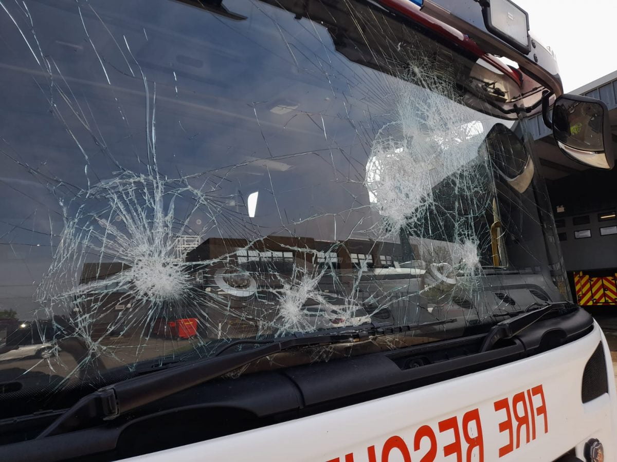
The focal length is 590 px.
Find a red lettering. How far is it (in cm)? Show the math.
Pixel: (521, 417)
Endpoints: (518, 448), (519, 393)
Apparent size = sqrt((519 - 518)^2 + (448 - 393)^2) = 55 px
Real size: about 15.3 cm
Depth = focal length * real size / apparent size = 590 * 15.3 / 55 = 164.1 cm
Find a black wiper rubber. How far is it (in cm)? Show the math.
Pixel: (200, 374)
Endpoints: (39, 436), (453, 319)
Apparent size = sqrt((453 - 39)^2 + (436 - 319)^2) = 430 px
Real size: about 91.9 cm
Depth = focal length * real size / apparent size = 590 * 91.9 / 430 = 126.1 cm
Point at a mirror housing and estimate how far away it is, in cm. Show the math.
Pixel: (583, 130)
Endpoints: (562, 95), (606, 169)
Apparent size = sqrt((606 - 562)^2 + (169 - 95)^2) = 86 px
Real size: about 32.4 cm
Depth = focal length * real size / apparent size = 590 * 32.4 / 86 = 222.3 cm
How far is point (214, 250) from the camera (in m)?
1.43
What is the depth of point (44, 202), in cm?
126.7
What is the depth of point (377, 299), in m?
1.66
